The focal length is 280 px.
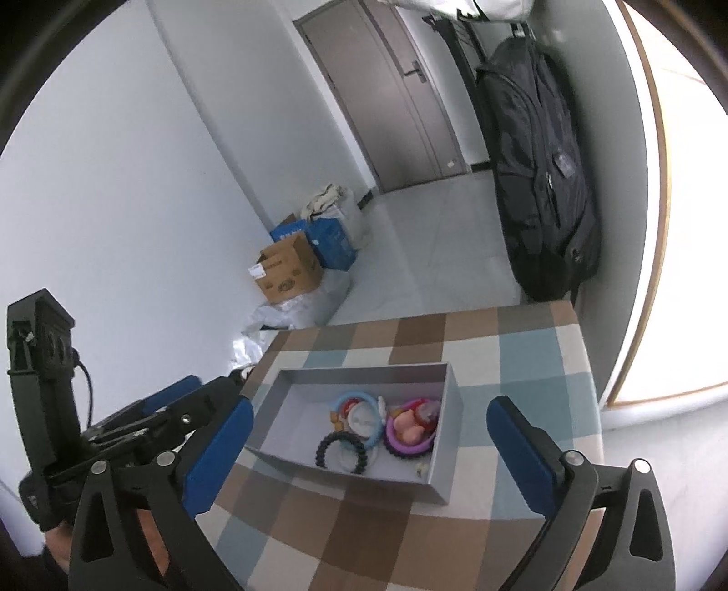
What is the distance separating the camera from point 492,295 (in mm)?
934

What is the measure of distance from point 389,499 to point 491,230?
134.5 centimetres

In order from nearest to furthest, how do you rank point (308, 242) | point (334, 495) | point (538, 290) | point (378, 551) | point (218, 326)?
point (378, 551), point (334, 495), point (538, 290), point (218, 326), point (308, 242)

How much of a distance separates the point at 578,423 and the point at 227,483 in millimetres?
368

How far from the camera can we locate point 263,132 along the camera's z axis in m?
1.326

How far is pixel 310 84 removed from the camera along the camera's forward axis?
1.707 metres

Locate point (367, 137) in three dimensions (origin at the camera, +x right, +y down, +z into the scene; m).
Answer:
(-0.031, -1.587, 2.121)

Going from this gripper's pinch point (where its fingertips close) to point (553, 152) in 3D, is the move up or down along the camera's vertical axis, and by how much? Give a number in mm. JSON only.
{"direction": "up", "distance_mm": 253}

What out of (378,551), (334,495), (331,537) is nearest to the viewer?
(378,551)

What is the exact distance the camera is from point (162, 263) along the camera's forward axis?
0.848 metres

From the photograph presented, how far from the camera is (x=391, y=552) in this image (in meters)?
0.157

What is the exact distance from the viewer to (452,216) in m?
1.538

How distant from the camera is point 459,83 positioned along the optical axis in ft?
5.083

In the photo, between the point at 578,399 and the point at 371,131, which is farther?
the point at 371,131

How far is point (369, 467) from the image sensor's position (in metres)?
0.224

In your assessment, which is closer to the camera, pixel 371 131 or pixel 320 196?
pixel 320 196

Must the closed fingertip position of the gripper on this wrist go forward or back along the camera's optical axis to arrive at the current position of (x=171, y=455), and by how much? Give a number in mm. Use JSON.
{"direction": "back", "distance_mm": 70}

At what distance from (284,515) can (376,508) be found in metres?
0.095

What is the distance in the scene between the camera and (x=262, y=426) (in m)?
0.248

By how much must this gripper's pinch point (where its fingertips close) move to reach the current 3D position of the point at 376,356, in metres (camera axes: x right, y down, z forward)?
(0.005, 0.012, 0.205)

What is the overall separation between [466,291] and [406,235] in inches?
27.05

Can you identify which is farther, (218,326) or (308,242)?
(308,242)

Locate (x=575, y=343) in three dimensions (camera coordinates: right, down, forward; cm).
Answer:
(20.1, 2.7, 22.2)

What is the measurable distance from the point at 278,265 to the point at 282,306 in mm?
188

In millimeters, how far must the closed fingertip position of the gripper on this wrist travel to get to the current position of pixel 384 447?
135

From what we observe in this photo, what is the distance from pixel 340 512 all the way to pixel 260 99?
1.998 m

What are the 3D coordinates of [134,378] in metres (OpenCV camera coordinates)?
(-0.840, 0.221, 0.715)
